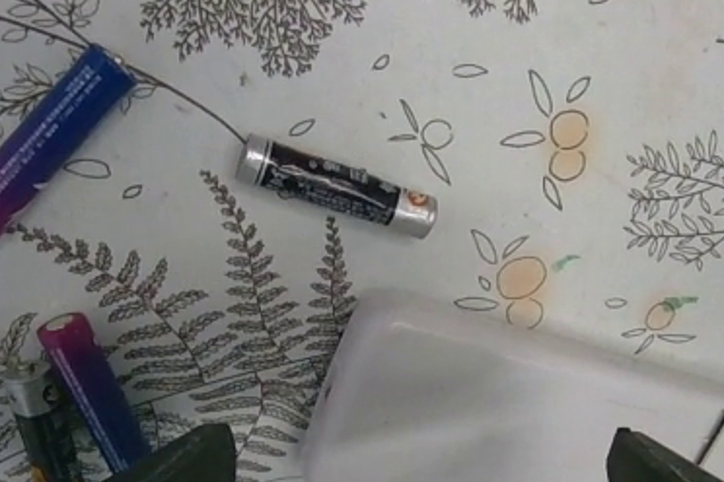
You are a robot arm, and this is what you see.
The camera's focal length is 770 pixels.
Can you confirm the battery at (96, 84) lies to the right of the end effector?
No

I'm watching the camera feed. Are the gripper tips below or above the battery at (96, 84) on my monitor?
Below

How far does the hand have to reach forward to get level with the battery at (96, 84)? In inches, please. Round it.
~2 inches

